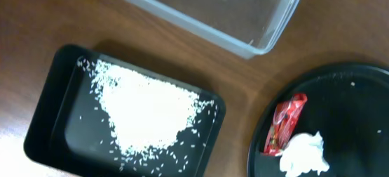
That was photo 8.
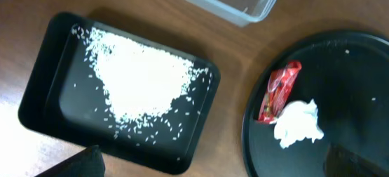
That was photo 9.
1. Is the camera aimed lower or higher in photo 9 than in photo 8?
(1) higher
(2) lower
(2) lower
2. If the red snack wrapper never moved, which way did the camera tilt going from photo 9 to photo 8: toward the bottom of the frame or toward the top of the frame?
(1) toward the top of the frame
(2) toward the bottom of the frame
(1) toward the top of the frame
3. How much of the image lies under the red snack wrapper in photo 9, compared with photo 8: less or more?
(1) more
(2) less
(1) more
